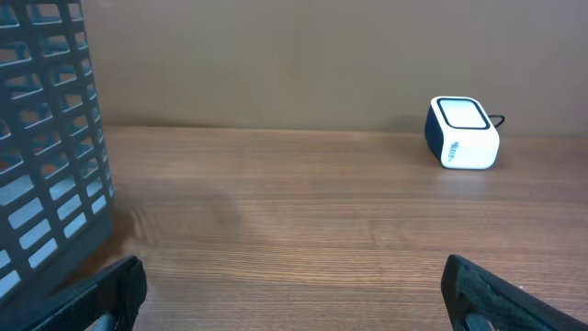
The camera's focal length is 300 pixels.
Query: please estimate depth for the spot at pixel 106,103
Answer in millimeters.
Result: about 622 mm
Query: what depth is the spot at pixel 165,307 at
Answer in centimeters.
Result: about 27.1 cm
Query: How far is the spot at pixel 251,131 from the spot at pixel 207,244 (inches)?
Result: about 12.7 in
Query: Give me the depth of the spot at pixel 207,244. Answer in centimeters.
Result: about 34.0 cm
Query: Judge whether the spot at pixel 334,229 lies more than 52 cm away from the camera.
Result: no
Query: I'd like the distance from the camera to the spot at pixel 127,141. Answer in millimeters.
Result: about 569 mm
